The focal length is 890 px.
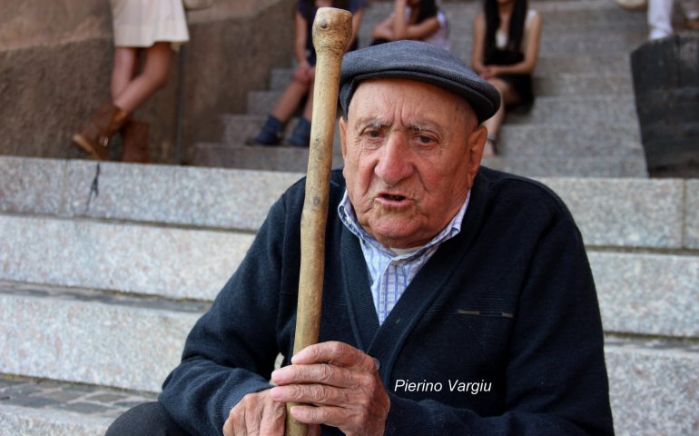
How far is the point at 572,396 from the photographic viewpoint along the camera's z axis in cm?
181

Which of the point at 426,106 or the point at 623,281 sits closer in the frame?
the point at 426,106

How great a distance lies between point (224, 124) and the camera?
639 centimetres

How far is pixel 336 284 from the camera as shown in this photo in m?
2.03

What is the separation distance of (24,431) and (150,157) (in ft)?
10.8

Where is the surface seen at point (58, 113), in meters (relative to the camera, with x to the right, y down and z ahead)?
(-1.65, -0.59, 5.05)

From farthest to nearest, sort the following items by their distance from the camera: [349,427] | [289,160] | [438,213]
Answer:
1. [289,160]
2. [438,213]
3. [349,427]

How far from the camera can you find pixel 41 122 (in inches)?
195

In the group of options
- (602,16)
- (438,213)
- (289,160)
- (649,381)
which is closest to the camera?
(438,213)

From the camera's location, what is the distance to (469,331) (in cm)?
191

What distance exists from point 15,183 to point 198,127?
2217 mm

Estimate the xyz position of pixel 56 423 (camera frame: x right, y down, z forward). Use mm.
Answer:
(-882, 619, 2686)

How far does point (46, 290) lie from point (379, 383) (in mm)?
2270

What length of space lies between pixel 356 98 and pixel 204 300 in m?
1.67

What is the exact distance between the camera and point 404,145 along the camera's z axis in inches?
73.9

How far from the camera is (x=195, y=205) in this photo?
386cm

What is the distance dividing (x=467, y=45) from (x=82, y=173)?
355 cm

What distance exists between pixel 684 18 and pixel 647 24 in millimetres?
412

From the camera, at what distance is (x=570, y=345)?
1.84 meters

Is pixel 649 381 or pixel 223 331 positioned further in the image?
pixel 649 381

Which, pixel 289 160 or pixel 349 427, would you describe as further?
pixel 289 160

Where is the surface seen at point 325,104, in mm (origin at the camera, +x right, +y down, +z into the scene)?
(-43, -204, 1606)

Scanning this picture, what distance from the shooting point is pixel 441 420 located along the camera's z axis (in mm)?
1728
